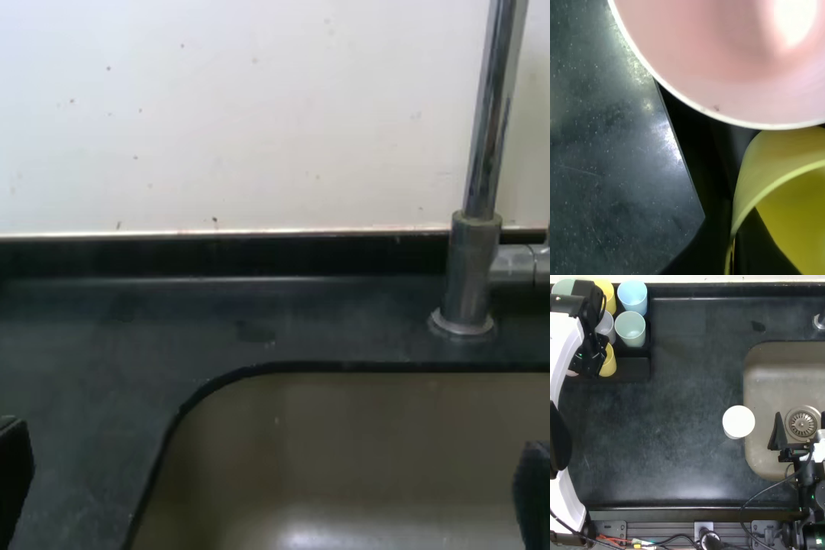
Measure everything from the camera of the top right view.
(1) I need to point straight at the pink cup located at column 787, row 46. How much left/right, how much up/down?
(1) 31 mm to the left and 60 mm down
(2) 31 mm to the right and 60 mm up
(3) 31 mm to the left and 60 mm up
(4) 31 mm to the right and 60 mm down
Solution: (2) 31 mm to the right and 60 mm up
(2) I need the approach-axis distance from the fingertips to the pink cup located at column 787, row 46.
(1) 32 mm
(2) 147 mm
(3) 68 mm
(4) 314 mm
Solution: (3) 68 mm
